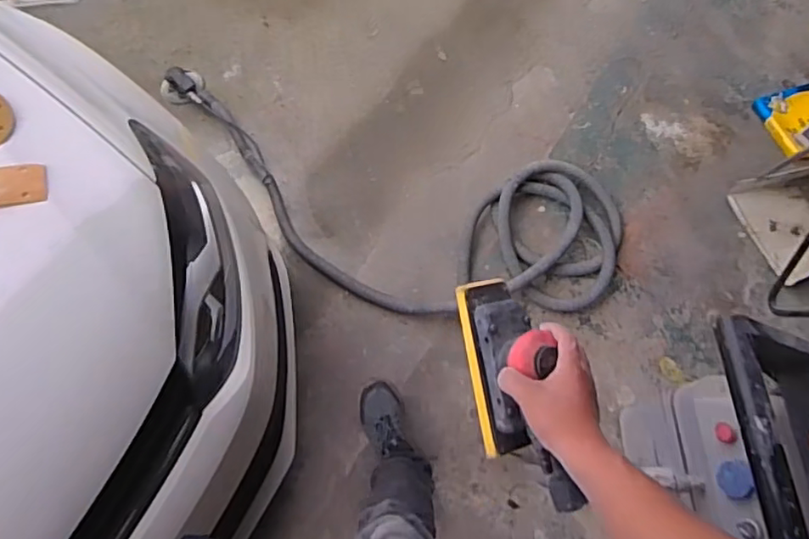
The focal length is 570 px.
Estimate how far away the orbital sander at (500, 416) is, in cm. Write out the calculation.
Opposite edges: (514, 299), (554, 507)
True size ~ 23.3 cm
Apparent size = sqrt((554 - 514)**2 + (507 - 299)**2) = 212 px
Distance from the camera = focal length * true size / apparent size = 570 * 23.3 / 212 = 62.6 cm
